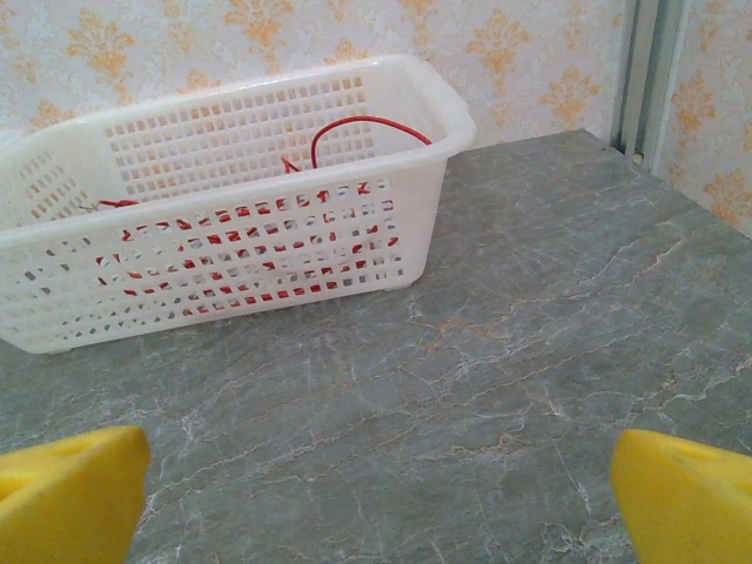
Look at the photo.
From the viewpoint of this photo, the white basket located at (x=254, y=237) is 24.6 centimeters away.
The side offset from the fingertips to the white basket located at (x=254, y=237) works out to 6.8 centimeters to the left.
